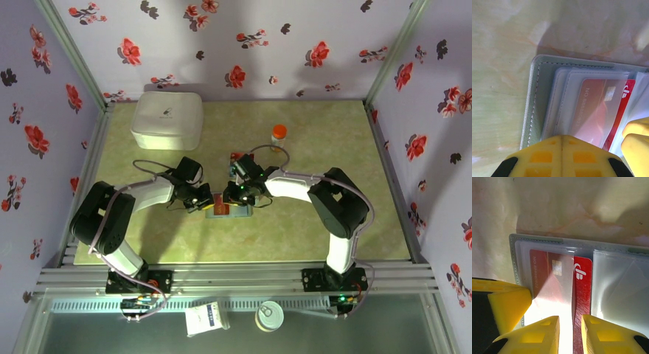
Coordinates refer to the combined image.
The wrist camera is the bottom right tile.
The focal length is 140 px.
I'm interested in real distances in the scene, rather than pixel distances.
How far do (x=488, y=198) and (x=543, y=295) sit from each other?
0.108m

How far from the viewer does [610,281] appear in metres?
0.084

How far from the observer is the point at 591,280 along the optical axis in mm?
91

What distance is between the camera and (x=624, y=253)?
77 millimetres

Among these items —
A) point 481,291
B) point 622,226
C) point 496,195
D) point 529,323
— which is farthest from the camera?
point 529,323

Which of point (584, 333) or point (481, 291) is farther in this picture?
point (481, 291)

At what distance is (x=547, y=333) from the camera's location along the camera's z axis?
6.8 centimetres

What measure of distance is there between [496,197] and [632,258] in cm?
12.8

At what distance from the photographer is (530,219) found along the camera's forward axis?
11.6cm

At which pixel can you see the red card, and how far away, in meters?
(582, 287), 0.097 meters

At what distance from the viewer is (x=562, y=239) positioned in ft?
0.337

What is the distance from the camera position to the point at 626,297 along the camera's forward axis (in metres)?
0.081

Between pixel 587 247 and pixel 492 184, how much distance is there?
110 mm

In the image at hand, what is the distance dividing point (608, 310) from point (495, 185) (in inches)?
5.52

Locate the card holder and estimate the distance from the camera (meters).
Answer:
(603, 273), 0.085 meters

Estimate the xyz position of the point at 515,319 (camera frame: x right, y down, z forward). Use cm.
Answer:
(-3.4, 4.1, 11.0)

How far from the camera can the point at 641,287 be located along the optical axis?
0.075m

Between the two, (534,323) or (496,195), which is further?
(496,195)

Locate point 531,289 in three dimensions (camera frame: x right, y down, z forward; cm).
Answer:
(-2.6, 2.2, 13.2)
